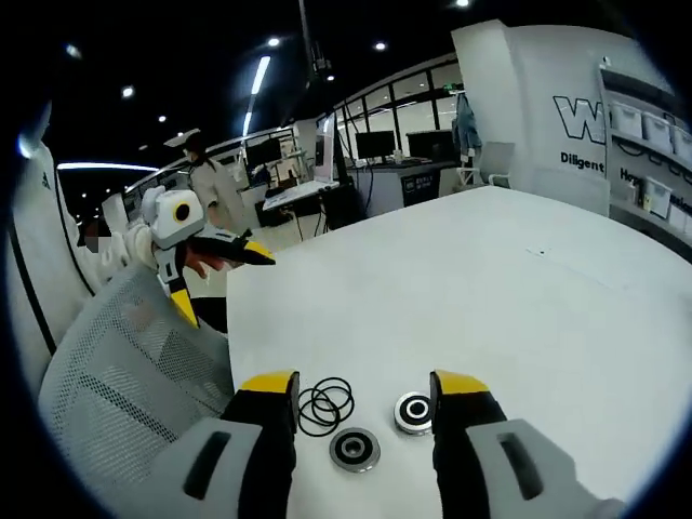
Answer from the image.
camera to the point at [464, 366] distance pls
In cm, please.
Approximately 21.3 cm

How far away from the viewer does the point at [431, 366] sit (cm)?
Approximately 22.4 cm

Depth reading at the point at [337, 387] (cm)?
Approximately 21.7 cm

What's the camera's distance to the point at [424, 263] (cm)?
Approximately 41.8 cm

